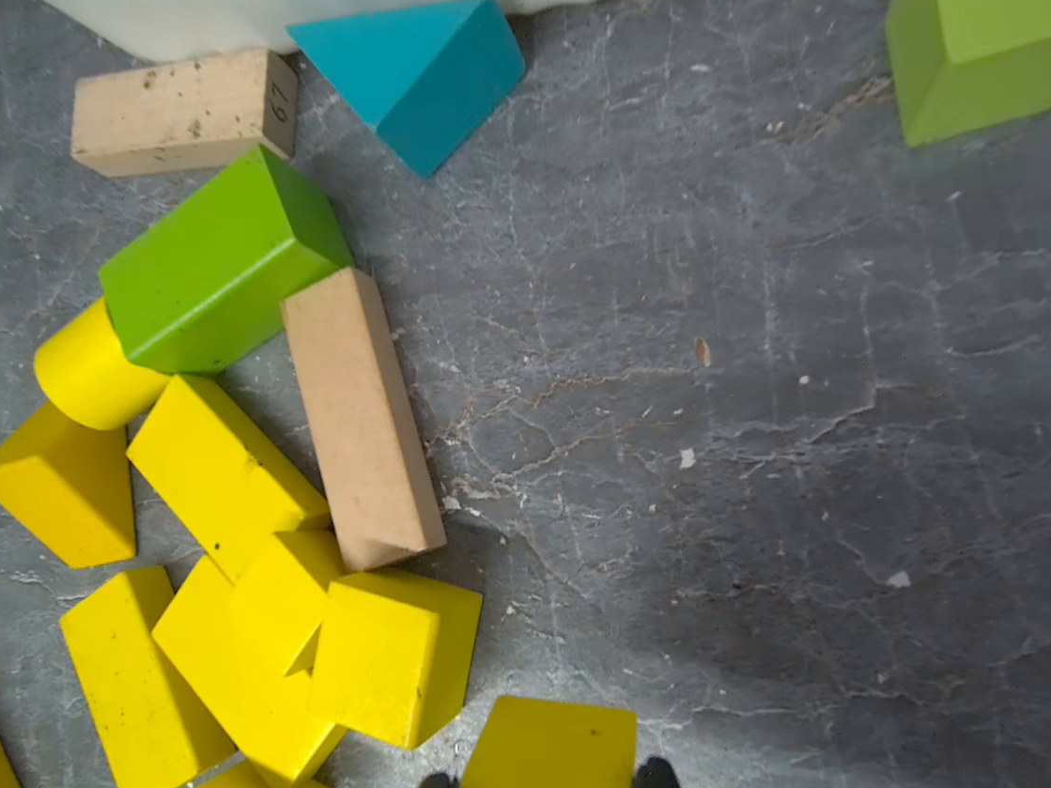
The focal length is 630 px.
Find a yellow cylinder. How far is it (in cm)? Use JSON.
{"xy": [91, 380], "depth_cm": 17.9}
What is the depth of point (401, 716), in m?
0.145
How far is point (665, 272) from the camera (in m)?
0.162
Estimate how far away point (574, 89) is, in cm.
17.1
